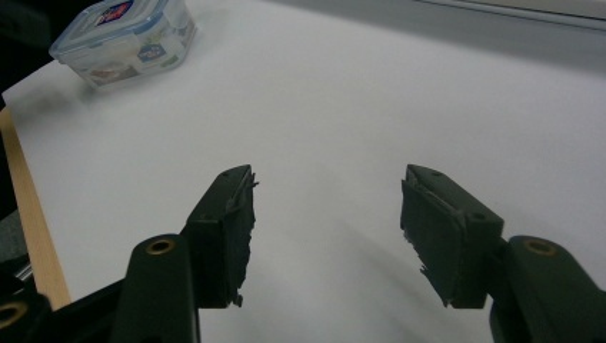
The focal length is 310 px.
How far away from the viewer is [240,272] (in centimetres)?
8.3

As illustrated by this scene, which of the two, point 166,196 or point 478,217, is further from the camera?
point 166,196

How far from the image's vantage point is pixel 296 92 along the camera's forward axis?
230 mm

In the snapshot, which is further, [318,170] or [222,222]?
[318,170]

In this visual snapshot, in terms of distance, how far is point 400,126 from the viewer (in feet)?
0.61

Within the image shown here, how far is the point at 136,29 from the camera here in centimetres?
26.3

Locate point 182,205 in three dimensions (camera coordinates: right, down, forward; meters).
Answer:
(-0.078, 0.022, 0.201)

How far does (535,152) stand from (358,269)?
105 millimetres

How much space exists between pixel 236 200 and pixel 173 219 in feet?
0.44

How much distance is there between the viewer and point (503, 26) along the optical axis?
206mm

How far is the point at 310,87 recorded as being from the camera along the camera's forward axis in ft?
0.75

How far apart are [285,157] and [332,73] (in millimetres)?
79

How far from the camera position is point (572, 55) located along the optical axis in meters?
0.18

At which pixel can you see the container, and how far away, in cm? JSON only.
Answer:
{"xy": [123, 37], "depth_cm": 26.9}

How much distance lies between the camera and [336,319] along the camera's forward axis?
0.451 feet

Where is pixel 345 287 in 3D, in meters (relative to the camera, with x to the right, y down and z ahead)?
(0.020, 0.054, 0.144)

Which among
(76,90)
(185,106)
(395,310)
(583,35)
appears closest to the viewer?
(395,310)

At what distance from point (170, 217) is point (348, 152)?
0.12 metres
